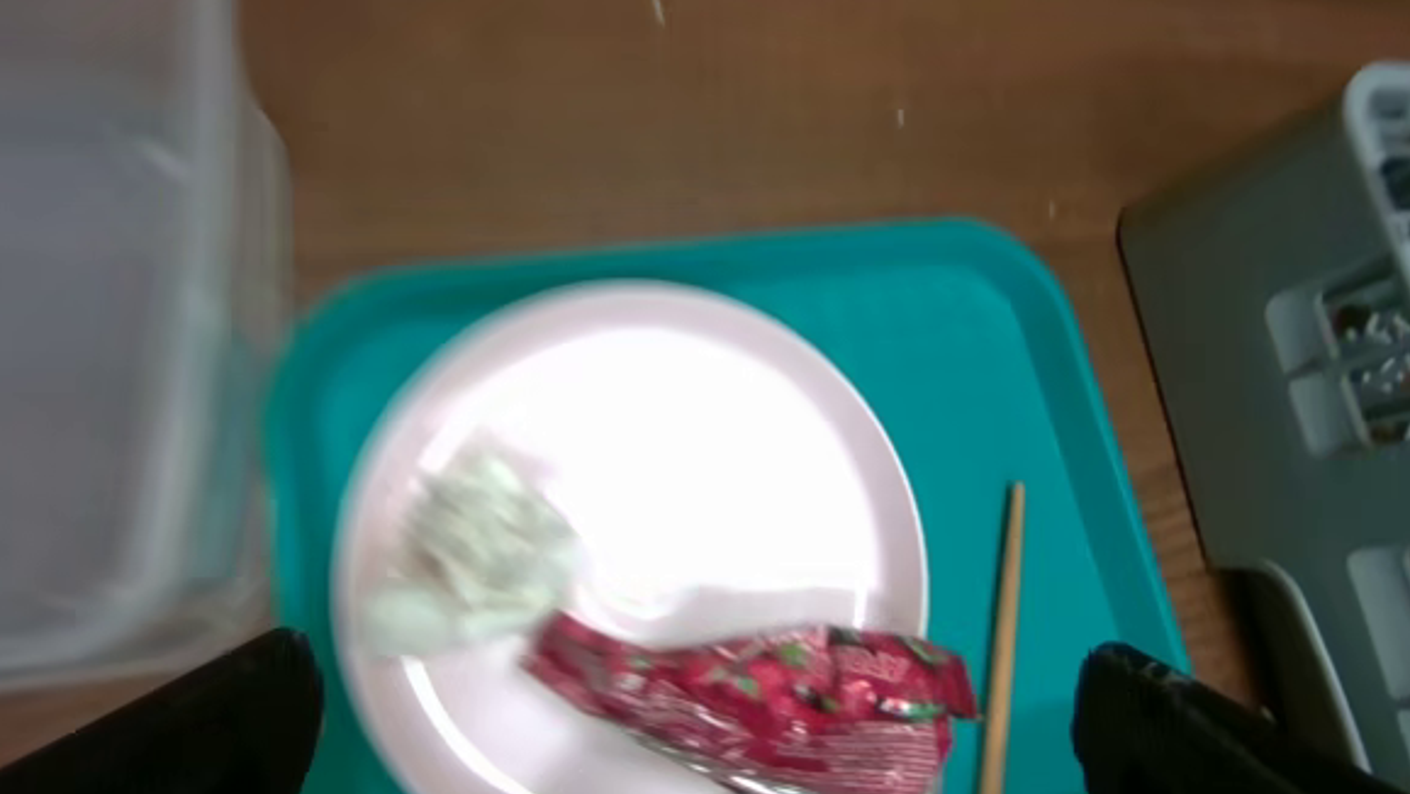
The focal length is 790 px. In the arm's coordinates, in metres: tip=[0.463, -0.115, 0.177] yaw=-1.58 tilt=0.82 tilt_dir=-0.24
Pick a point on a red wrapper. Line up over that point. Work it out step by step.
Red wrapper: at (804, 709)
Spot straight below the gripper: (580, 669)
Gap right in the picture ≈ 0.066 m
Gap up in the picture ≈ -0.010 m
Picture right, in the arm's axes = (cos(yaw), sin(yaw)) = (cos(-1.58), sin(-1.58)) = (-0.009, -1.000)
Picture up, in the arm's axes = (-sin(yaw), cos(yaw)) = (1.000, -0.009)
Move = gap right × picture right + gap up × picture up = 0.066 × (-0.009, -1.000) + (-0.010) × (1.000, -0.009) = (-0.011, -0.066) m
Target = tip + move = (0.463, -0.115) + (-0.011, -0.066) = (0.452, -0.181) m
Distance to move = √((-0.011)² + (-0.066)²) = 0.067 m
Already lined up (within 0.02 m)? 0.067 ≥ 0.02, so no
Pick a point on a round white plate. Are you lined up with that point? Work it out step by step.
Round white plate: at (702, 442)
Spot straight below the gripper: (580, 669)
Gap right in the picture ≈ 0.042 m
Gap up in the picture ≈ 0.077 m
Picture right, in the arm's axes = (cos(yaw), sin(yaw)) = (cos(-1.58), sin(-1.58)) = (-0.009, -1.000)
Picture up, in the arm's axes = (-sin(yaw), cos(yaw)) = (1.000, -0.009)
Move = gap right × picture right + gap up × picture up = 0.042 × (-0.009, -1.000) + 0.077 × (1.000, -0.009) = (0.077, -0.043) m
Target = tip + move = (0.463, -0.115) + (0.077, -0.043) = (0.540, -0.158) m
Distance to move = √(0.077² + (-0.043)²) = 0.088 m
Lined up (within 0.02 m)? 0.088 ≥ 0.02, so no
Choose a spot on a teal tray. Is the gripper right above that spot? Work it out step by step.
Teal tray: at (929, 305)
Spot straight below the gripper: (580, 669)
Gap right in the picture ≈ 0.138 m
Gap up in the picture ≈ 0.142 m
Picture right, in the arm's axes = (cos(yaw), sin(yaw)) = (cos(-1.58), sin(-1.58)) = (-0.009, -1.000)
Picture up, in the arm's axes = (-sin(yaw), cos(yaw)) = (1.000, -0.009)
Move = gap right × picture right + gap up × picture up = 0.138 × (-0.009, -1.000) + 0.142 × (1.000, -0.009) = (0.141, -0.139) m
Target = tip + move = (0.463, -0.115) + (0.141, -0.139) = (0.604, -0.254) m
Distance to move = √(0.141² + (-0.139)²) = 0.198 m
Lined up (within 0.02 m)? 0.198 ≥ 0.02, so no
